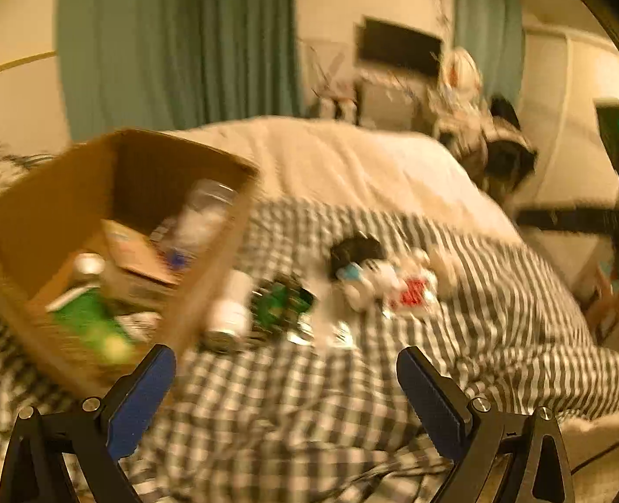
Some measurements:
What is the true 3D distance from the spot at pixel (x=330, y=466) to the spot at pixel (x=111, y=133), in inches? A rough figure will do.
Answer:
about 17 in
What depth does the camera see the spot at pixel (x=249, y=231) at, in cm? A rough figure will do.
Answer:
about 40 cm
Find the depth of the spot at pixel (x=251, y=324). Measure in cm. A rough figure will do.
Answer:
about 27 cm
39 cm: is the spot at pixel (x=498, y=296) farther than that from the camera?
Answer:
no
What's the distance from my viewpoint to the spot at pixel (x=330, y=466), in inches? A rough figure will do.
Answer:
about 5 in
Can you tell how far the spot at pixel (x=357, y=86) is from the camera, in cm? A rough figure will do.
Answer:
about 184 cm
